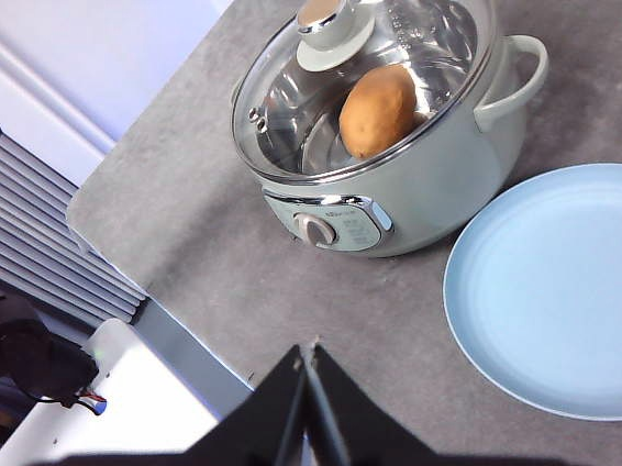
| jaw alignment to the tan potato (cm; positive means right and up) | +6.3, +3.4 |
| the plate located at column 547, row 272 left/right of gripper | right |
| the tan potato along-axis offset from the fingertips (cm) | 34.0 |
| the plate located at column 547, row 272 depth along approach from the jaw tips (cm) | 24.4 |
